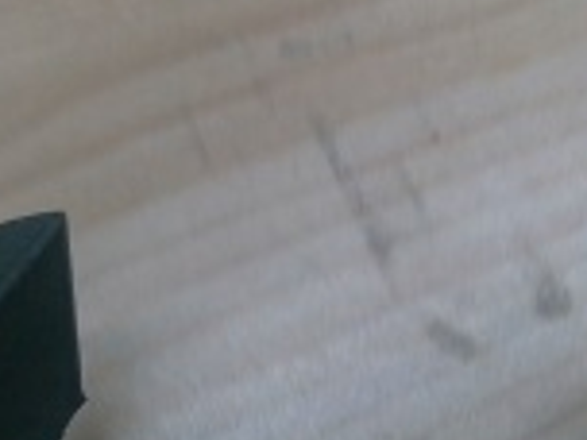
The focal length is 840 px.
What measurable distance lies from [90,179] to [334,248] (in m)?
0.04

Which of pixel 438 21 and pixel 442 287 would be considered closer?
pixel 442 287

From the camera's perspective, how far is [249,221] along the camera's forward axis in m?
0.13

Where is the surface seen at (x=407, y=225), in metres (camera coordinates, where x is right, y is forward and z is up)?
(0.017, 0.127, -0.001)

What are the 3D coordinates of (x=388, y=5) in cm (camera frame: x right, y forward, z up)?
(1.6, 14.5, 3.7)

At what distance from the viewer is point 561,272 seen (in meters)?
0.12

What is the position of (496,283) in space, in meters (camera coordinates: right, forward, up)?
(0.030, 0.124, -0.009)

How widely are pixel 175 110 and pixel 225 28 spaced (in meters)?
0.02

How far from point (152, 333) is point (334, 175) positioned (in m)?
0.04

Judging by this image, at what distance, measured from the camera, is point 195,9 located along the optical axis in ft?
0.47

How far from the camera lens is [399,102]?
13.7 centimetres

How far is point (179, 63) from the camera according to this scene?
0.453 feet

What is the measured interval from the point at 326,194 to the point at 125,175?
3.1cm

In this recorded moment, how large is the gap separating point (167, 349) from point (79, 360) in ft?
0.04

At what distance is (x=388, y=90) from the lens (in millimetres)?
138

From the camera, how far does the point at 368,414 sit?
0.12 m

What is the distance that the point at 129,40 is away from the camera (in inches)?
5.50

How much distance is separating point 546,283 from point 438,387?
0.02m

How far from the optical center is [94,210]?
12.7 centimetres

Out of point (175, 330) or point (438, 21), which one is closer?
point (175, 330)

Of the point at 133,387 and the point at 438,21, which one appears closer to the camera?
the point at 133,387
